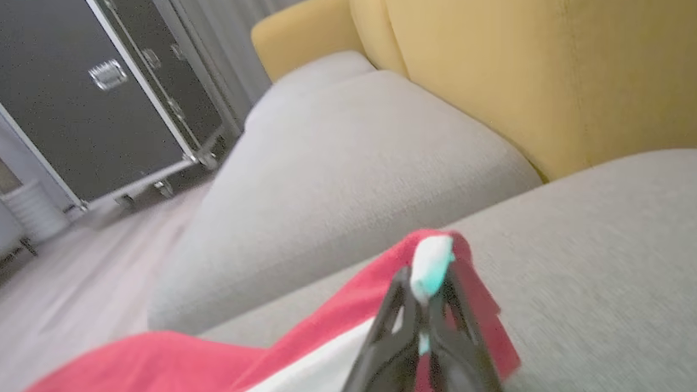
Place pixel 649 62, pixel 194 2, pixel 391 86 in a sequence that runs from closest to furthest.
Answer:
pixel 649 62 → pixel 391 86 → pixel 194 2

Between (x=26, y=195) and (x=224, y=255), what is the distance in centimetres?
294.2

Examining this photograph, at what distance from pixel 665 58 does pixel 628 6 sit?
0.239 ft

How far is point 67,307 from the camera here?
5.686ft

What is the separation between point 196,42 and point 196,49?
2.03 inches

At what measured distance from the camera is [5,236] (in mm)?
2558

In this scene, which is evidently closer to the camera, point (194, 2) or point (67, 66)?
point (67, 66)

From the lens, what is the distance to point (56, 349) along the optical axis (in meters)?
1.437

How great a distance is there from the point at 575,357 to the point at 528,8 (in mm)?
397

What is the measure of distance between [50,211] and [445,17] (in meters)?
3.095

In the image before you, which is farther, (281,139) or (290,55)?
(290,55)

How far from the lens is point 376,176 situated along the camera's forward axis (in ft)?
1.878

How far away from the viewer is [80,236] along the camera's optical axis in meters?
2.719

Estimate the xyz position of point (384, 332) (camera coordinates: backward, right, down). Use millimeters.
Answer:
(-83, 7, 28)

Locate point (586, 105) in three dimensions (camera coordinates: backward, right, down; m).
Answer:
(-0.443, 0.263, -0.102)

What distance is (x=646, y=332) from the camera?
0.177m

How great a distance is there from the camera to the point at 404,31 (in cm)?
123.8

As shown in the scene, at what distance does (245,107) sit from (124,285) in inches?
82.33

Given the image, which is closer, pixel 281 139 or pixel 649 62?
pixel 649 62

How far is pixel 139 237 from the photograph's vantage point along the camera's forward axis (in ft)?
7.080

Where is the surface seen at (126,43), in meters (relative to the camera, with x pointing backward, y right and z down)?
(-2.373, -1.089, -0.747)

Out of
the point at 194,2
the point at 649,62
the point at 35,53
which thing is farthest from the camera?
the point at 194,2

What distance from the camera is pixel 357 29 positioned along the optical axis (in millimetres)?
2528
